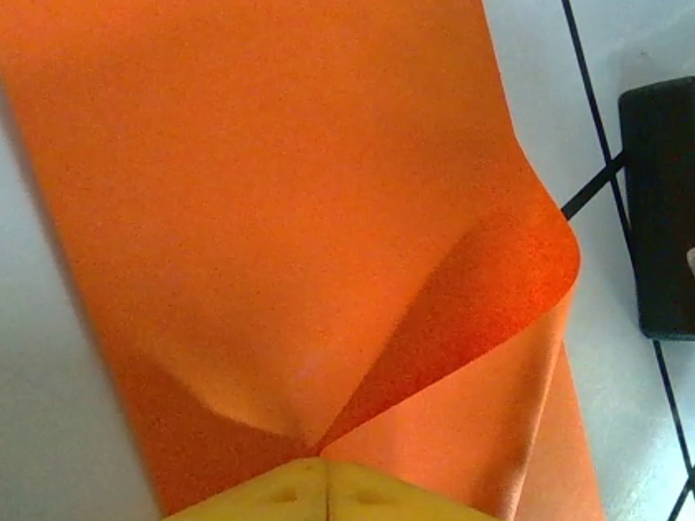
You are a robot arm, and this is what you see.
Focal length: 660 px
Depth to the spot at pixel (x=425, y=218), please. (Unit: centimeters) 11.7
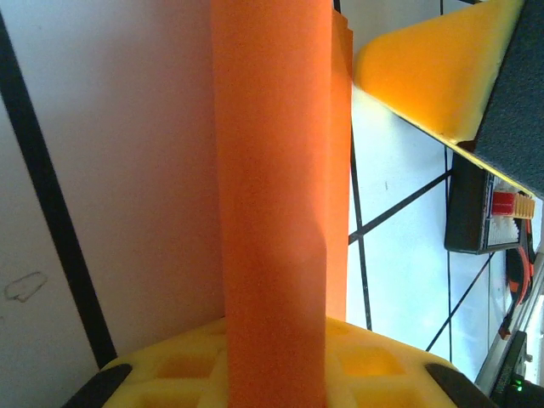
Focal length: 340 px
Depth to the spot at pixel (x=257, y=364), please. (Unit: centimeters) 4.8
